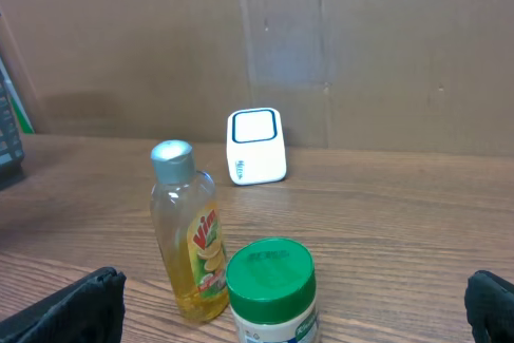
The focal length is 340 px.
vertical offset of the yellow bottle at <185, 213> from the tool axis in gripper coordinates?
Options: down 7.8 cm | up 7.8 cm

down 7.8 cm

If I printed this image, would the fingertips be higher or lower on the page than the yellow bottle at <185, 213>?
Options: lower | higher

lower

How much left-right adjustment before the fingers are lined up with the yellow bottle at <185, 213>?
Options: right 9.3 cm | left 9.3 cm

left 9.3 cm

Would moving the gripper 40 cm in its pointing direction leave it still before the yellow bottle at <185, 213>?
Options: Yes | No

No

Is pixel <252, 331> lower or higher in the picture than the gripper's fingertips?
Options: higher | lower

lower

